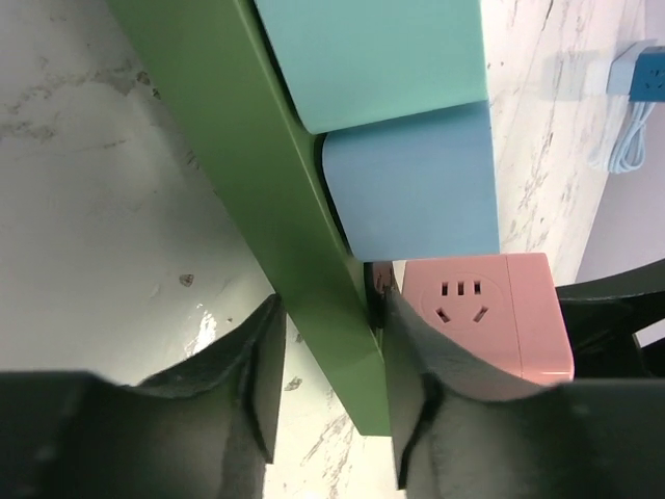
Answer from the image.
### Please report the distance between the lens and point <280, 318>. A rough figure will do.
13 cm

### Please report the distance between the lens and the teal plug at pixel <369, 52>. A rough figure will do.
9 cm

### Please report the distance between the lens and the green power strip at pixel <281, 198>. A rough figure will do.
11 cm

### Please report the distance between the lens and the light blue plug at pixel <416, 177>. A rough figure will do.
10 cm

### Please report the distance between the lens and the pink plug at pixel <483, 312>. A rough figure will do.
15 cm

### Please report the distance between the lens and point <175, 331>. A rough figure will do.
14 cm

